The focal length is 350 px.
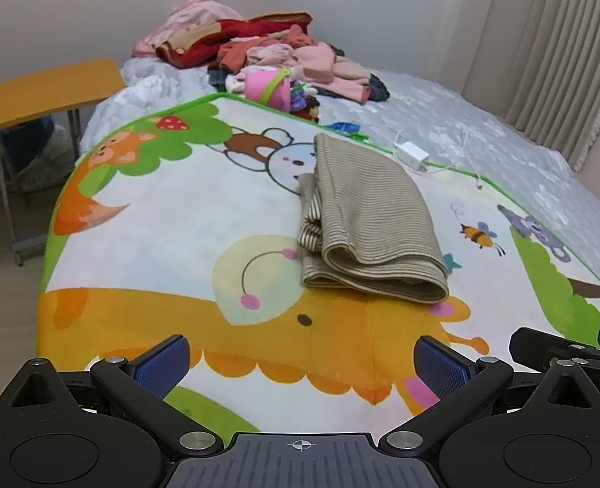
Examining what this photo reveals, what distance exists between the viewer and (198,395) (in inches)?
9.19

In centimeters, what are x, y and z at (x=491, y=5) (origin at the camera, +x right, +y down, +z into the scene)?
(104.4, -132.3, 140.6)

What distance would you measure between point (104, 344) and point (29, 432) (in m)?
0.221

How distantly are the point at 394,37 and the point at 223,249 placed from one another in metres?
1.547

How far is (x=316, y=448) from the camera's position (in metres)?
0.060

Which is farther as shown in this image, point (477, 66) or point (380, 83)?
point (477, 66)

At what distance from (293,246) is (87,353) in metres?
0.232

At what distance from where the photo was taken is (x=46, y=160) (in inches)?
44.10

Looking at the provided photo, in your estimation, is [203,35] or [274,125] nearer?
[274,125]

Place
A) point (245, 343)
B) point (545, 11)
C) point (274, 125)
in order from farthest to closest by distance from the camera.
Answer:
point (545, 11)
point (274, 125)
point (245, 343)

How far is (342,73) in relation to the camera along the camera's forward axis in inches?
36.44

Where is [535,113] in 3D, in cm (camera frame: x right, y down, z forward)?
(139.8, -79.4, 166.3)

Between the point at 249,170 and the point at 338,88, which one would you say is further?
the point at 338,88

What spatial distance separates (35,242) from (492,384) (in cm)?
120.5

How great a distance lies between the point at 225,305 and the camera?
0.989ft

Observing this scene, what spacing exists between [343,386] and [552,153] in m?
1.219

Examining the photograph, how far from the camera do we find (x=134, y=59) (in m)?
0.895

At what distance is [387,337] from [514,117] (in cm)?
212.7

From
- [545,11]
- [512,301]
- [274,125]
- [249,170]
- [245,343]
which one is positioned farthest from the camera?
[545,11]

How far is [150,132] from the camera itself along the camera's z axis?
1.569 feet

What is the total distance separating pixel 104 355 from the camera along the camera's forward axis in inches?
9.37

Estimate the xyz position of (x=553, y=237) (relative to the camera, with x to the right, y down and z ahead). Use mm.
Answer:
(479, -19, 545)

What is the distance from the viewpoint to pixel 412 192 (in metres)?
0.410
